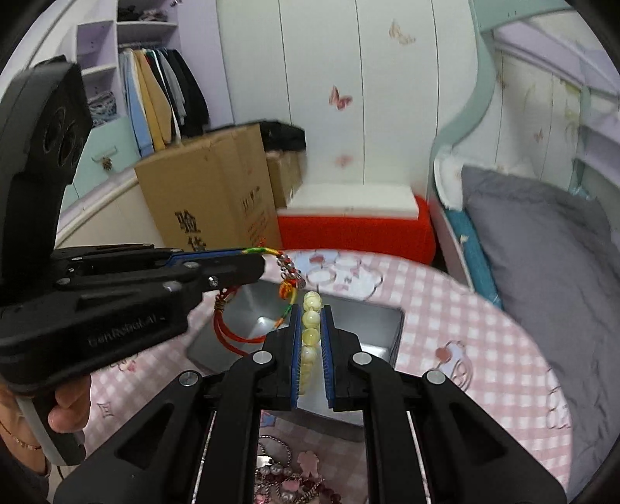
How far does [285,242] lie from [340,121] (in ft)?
2.304

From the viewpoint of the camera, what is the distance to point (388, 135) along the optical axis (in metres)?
1.100

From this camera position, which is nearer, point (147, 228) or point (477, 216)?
point (477, 216)

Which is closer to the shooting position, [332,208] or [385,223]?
[385,223]

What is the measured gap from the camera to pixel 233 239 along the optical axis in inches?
32.27

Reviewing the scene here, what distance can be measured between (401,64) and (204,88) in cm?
105.2

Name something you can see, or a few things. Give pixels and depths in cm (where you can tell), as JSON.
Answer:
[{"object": "pink checked bench", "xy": [484, 349], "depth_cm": 17.9}, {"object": "pale bead bracelet", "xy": [311, 333]}, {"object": "metal tray", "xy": [387, 325], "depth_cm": 17.9}]

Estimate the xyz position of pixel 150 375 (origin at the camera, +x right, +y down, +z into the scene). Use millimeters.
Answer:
(-172, 133, 193)

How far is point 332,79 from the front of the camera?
0.973 metres

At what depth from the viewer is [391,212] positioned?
1.041 metres

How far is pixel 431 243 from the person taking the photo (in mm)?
1032

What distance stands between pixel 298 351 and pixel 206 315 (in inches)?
8.41

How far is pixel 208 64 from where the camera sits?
93.5cm

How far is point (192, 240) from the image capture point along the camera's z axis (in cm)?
87.0

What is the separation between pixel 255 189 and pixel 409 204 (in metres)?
0.706

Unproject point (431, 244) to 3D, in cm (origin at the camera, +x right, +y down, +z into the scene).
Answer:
(58.0, -4.0, 103.5)

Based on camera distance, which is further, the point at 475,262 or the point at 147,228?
the point at 147,228

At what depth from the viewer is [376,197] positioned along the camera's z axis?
114.2 cm
